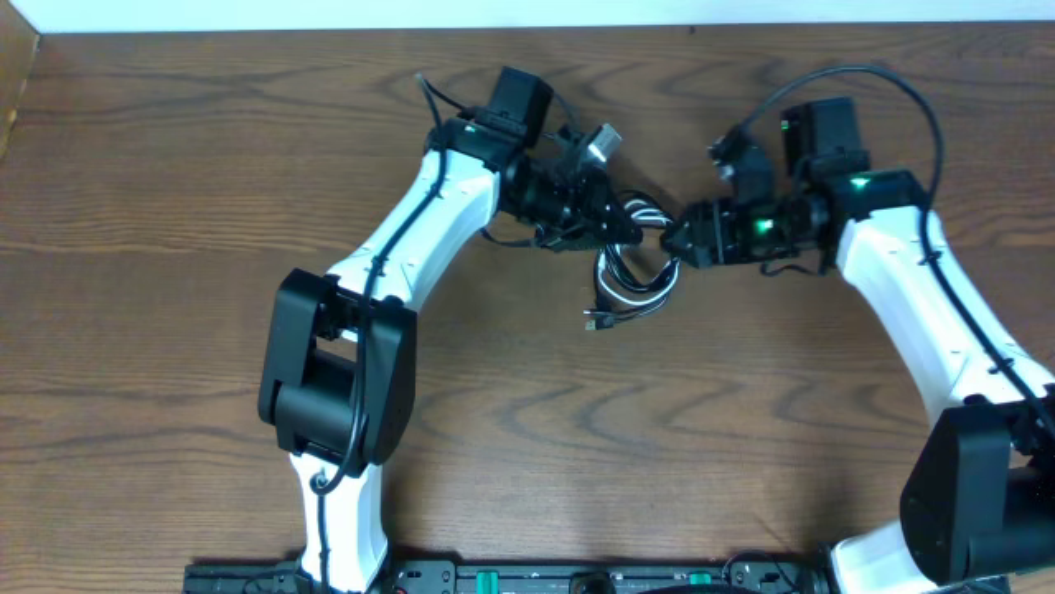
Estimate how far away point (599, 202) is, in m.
0.762
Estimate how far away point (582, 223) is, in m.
0.721
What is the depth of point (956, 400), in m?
0.447
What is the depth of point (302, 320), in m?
0.494
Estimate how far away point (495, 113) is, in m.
0.698
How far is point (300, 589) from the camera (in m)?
0.686
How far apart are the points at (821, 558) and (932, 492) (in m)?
0.278
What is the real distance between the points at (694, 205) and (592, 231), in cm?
10.3
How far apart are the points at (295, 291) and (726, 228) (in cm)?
41.7
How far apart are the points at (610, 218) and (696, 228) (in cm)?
10.2
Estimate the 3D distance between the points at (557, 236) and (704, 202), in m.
0.149
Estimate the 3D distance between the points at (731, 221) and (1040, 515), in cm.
36.4
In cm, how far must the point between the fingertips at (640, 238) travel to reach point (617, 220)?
3.3
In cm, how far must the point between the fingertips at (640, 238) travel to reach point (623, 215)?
3.6
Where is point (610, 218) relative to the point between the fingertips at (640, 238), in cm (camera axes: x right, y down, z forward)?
-3.3, -2.1, -0.7
